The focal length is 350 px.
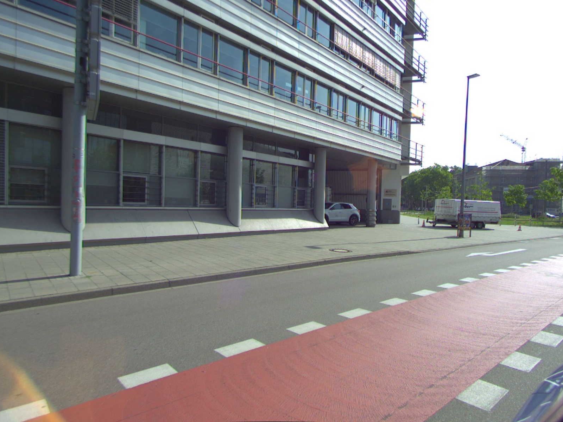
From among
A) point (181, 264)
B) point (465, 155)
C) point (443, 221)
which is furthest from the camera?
point (443, 221)

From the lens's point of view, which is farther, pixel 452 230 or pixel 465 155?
pixel 452 230

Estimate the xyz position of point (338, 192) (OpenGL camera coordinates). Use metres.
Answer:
(4.86, 1.55, -29.91)

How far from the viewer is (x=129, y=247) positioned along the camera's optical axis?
32.6 ft

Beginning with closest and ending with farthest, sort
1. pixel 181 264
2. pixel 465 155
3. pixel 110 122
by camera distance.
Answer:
1. pixel 181 264
2. pixel 110 122
3. pixel 465 155

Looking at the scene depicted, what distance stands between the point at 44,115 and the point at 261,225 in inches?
337

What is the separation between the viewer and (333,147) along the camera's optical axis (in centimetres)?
1874

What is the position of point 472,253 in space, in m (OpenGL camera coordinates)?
(6.64, -1.41, -12.30)

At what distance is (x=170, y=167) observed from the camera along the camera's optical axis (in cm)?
1291

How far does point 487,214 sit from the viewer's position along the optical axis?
26.4m

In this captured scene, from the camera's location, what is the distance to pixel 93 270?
6874mm

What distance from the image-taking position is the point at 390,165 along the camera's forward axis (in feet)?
90.8

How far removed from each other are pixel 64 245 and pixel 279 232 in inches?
335

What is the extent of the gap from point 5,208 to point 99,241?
239 centimetres

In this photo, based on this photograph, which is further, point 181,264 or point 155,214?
point 155,214

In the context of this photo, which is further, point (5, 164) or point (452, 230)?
point (452, 230)

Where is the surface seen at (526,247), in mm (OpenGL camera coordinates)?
(10081, -1454, -14590)

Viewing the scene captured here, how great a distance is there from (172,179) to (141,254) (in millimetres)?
4638

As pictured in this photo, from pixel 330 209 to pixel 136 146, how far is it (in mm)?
13677

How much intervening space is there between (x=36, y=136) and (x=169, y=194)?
174 inches

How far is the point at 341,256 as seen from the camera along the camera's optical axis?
9790 millimetres

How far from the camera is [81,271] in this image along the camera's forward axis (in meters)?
6.57

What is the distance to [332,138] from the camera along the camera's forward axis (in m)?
18.1
